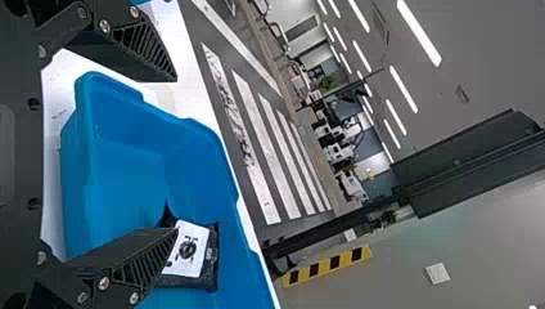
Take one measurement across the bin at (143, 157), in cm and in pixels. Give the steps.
True span ≈ 22.5 cm
Edge pixels: (64, 195), (236, 187)
Span in pixels = √((236 − 64)² + (195 − 187)²) = 172 px
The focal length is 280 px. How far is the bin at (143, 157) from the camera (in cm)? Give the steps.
Depth = focal length × true span / span in pixels = 280 × 22.5 / 172 = 36.6 cm
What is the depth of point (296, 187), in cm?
433.1
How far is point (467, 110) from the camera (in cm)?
396.5
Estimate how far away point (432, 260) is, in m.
2.03
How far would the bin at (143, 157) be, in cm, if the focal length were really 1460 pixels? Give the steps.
Depth = focal length × true span / span in pixels = 1460 × 22.5 / 172 = 191.0 cm
